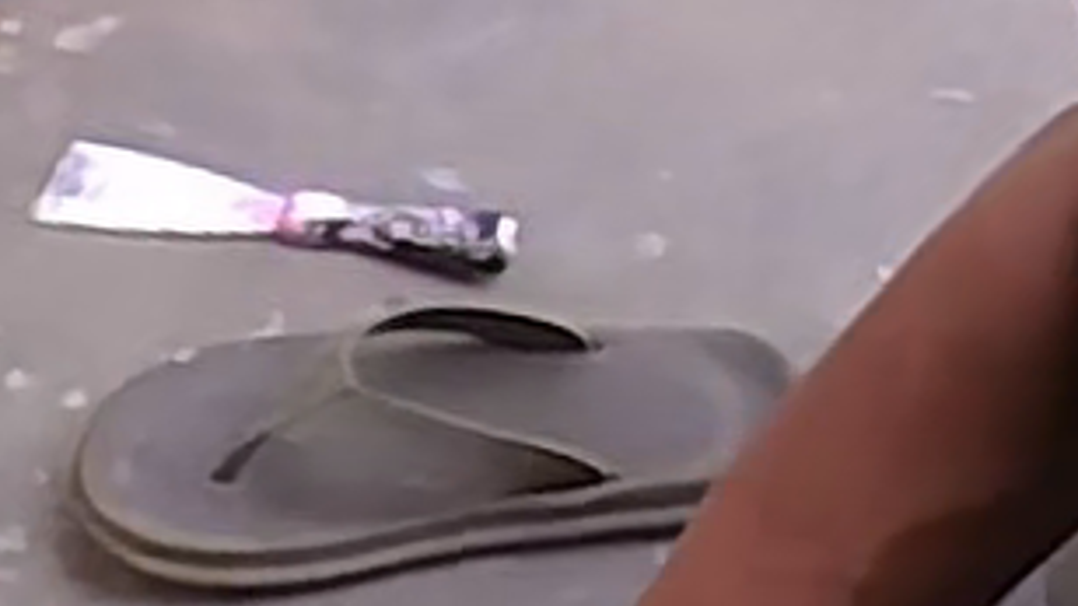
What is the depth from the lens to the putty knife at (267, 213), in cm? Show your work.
Edge pixels: (46, 182), (518, 244)
Physical size across the line of sight ≈ 20.4 cm
Size in pixels = √((518 − 46)² + (244 − 182)²) = 476 px
Focal length ≈ 2250 px
Distance = focal length × physical size ÷ size in pixels = 2250 × 20.4 ÷ 476 = 96.4 cm
